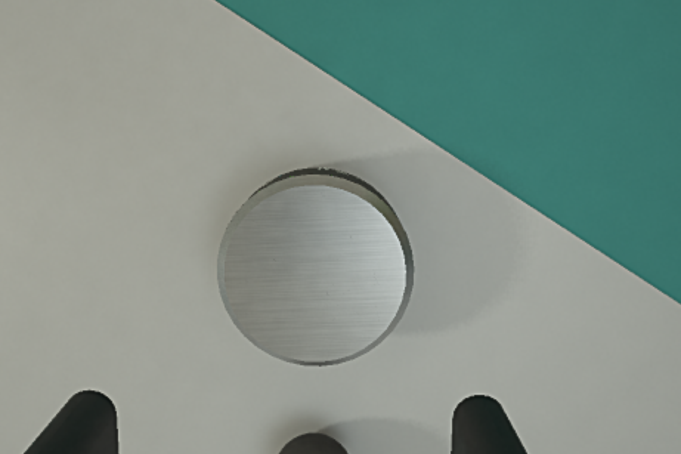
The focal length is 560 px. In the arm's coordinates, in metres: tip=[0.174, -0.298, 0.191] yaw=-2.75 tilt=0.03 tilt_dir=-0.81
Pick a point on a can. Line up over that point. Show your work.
Can: at (315, 268)
Where the gripper would land: (308, 283)
Error right in the image ≈ 0.003 m
Error up in the image ≈ 0.006 m
Image right, in the arm's axes = (cos(yaw), sin(yaw)) = (cos(-2.75), sin(-2.75)) = (-0.924, -0.382)
Image up, in the arm's axes = (-sin(yaw), cos(yaw)) = (0.382, -0.924)
Move = error right × image right + error up × image up = 0.003 × (-0.924, -0.382) + 0.006 × (0.382, -0.924) = (0.000, -0.007) m
Target = tip + move = (0.174, -0.298) + (0.000, -0.007) = (0.174, -0.305) m
Length of the move = √(0.000² + (-0.007)²) = 0.007 m
Lined up already (within 0.02 m)? 0.007 < 0.02, so yes
